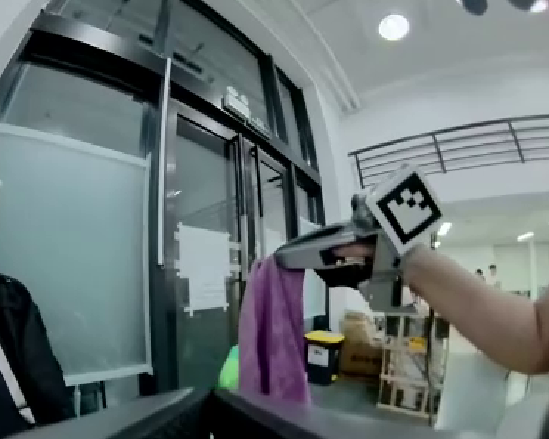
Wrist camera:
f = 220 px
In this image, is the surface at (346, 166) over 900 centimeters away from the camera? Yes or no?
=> No.
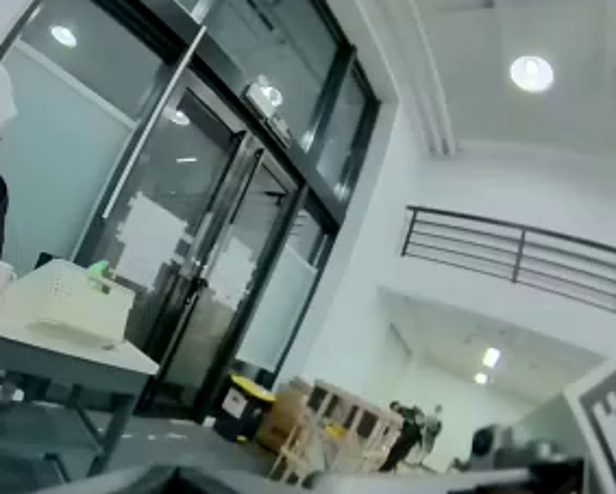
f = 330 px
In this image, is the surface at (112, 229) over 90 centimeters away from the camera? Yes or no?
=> Yes.
